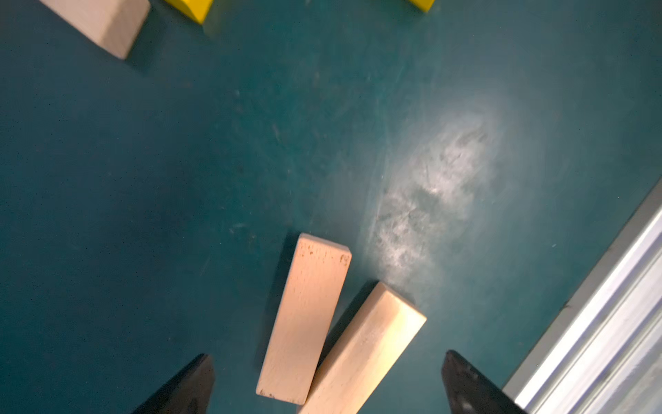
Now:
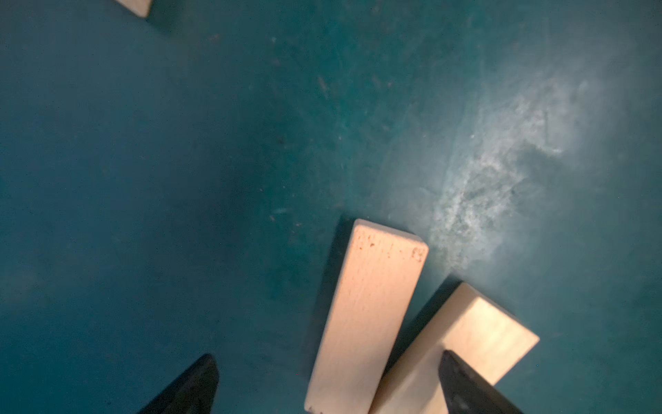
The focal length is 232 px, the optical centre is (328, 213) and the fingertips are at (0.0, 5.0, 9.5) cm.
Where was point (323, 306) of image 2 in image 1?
[273, 304]
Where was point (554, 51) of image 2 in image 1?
[429, 126]
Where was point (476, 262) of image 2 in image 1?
[388, 266]
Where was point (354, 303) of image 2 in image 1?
[297, 298]
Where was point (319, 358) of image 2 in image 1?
[269, 347]
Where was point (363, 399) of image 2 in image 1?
[305, 379]
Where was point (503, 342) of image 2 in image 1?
[404, 324]
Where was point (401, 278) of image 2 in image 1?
[333, 278]
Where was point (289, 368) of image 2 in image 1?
[242, 361]
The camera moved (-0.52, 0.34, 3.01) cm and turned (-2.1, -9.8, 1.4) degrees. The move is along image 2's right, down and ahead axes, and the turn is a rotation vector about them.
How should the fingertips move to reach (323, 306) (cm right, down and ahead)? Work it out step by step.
Same point in image 1: (273, 304)
Lens distortion: small, but non-square pixels can throw off triangulation
Depth by eye ≈ 11.3 cm
Right of the camera ≈ -0.2 cm
Down from the camera ≈ 4.2 cm
From the fingertips = (right, down, depth) - fingertips = (-0.2, 4.2, 11.3) - (0.0, 5.0, 9.5) = (-0.2, -0.8, 1.8) cm
Is that point where the fingertips would close? no
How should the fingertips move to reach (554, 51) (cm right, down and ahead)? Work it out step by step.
Same point in image 1: (429, 126)
Lens distortion: small
Corrected for the turn = (429, 126) rotated by (2.1, 9.8, -1.4) degrees = (480, 104)
Parallax in x = 480 - 554 = -74 px
Pixels from centre = 480 - 328 = 152 px
Depth = (focal length * move right - pixels from centre * move ahead) / parallax = (232 * (-0.52) - 152 * 3.01) / (-74) = (-120.64 - 457.52) / (-74) = -578.16 / (-74) = 7.8 cm
Right of the camera ≈ 7.6 cm
Down from the camera ≈ -5.2 cm
From the fingertips = (right, down, depth) - fingertips = (7.6, -5.2, 7.8) - (0.0, 5.0, 9.5) = (7.6, -10.2, -1.7) cm
Is that point where the fingertips would close? no
